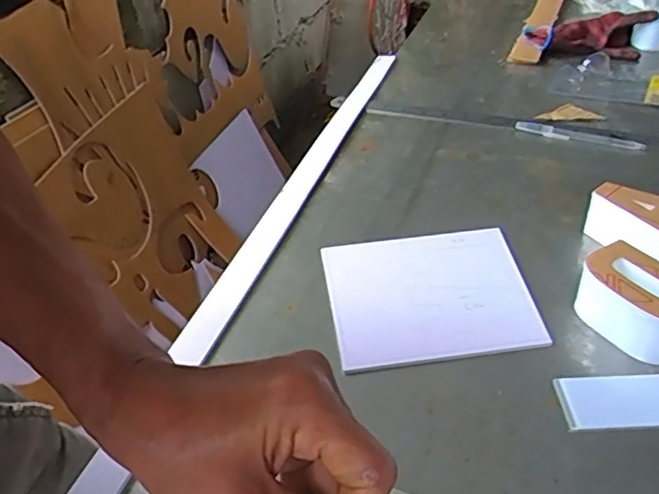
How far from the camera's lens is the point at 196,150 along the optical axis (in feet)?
5.236

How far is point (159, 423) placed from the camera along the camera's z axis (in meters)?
0.245

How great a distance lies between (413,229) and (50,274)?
0.329 m

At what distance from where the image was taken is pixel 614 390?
0.384m

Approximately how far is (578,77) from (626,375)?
0.500 m

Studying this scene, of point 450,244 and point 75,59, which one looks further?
point 75,59

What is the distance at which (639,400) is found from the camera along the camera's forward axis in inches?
14.85

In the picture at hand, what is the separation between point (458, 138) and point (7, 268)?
0.519 meters

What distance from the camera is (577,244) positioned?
1.690ft

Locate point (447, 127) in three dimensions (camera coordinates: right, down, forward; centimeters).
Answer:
(13.6, -13.9, 69.4)

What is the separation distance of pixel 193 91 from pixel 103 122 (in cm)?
34.6

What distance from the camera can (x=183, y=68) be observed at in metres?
1.499

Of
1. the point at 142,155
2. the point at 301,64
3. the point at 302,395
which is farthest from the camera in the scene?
the point at 301,64

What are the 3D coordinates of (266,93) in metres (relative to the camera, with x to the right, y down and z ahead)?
(-0.212, -0.514, 2.047)

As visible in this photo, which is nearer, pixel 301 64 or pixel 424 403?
pixel 424 403

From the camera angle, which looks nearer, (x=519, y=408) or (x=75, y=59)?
(x=519, y=408)

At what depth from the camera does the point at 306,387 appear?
0.245m

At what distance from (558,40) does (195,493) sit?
33.09 inches

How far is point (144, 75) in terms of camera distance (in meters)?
1.353

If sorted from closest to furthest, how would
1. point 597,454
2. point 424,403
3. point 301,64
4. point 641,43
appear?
point 597,454, point 424,403, point 641,43, point 301,64

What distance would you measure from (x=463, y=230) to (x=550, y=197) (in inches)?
4.50

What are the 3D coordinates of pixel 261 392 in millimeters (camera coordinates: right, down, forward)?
(-27, 59, 246)

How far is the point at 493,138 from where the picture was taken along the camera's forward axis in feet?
2.210
